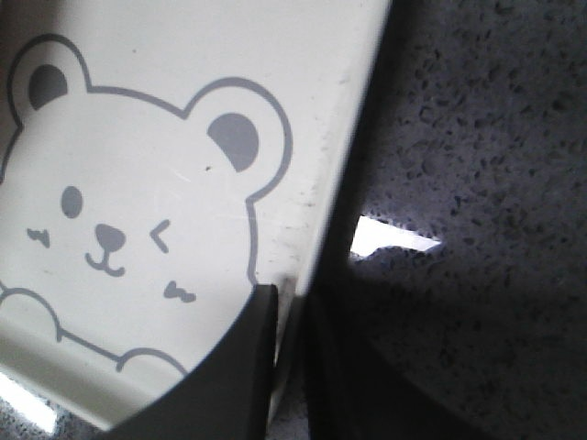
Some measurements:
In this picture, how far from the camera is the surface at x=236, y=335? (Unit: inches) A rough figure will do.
3
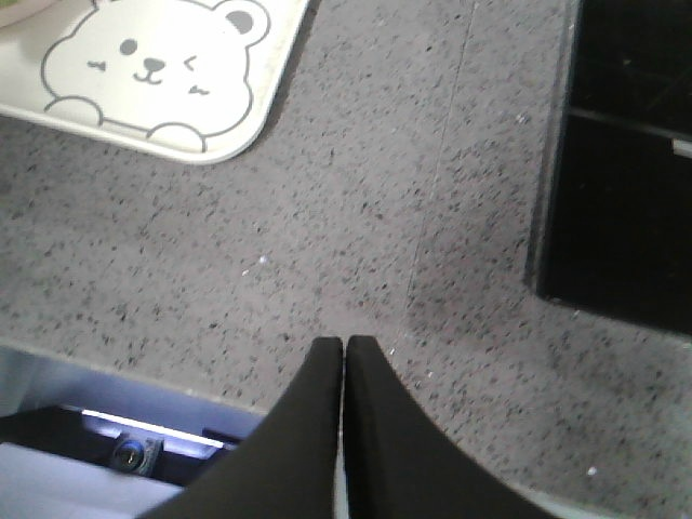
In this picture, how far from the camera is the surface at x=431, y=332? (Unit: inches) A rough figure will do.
9
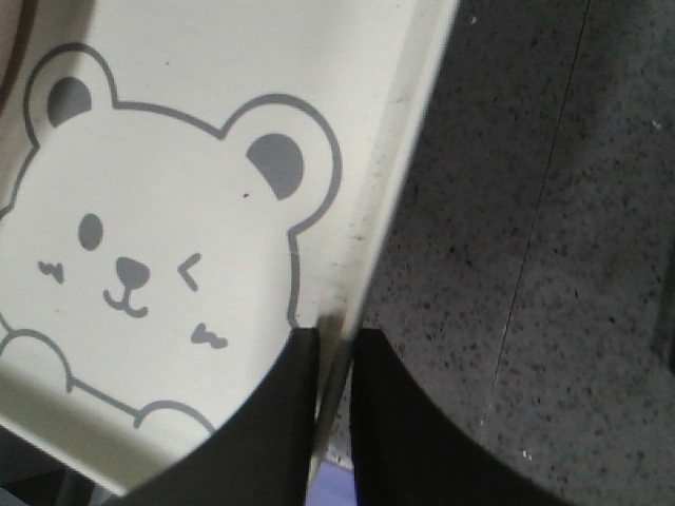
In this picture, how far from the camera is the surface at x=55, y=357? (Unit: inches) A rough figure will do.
6
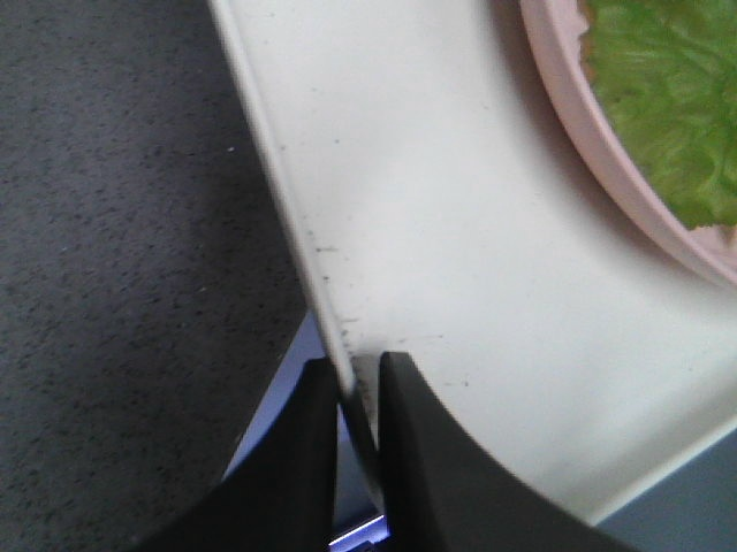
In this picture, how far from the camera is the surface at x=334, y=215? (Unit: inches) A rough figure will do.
6
